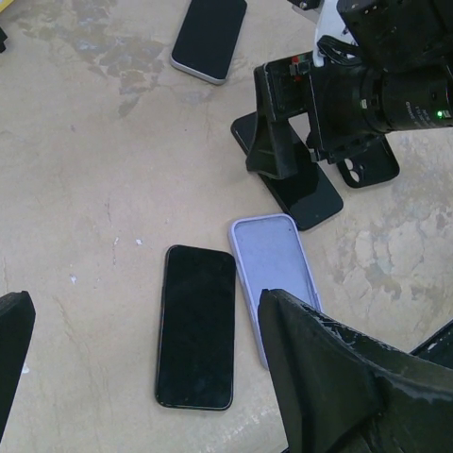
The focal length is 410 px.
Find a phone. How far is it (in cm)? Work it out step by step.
Location: (196, 320)
Edge pixels: (192, 408), (203, 249)
Span in the image = √((203 - 192)² + (408 - 249)²) = 159 px
True span ≈ 14.3 cm
Depth = focal length × true span / span in the image = 410 × 14.3 / 159 = 36.9 cm
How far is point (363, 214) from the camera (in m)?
0.463
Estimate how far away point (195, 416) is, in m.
0.354
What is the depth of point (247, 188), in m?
0.439
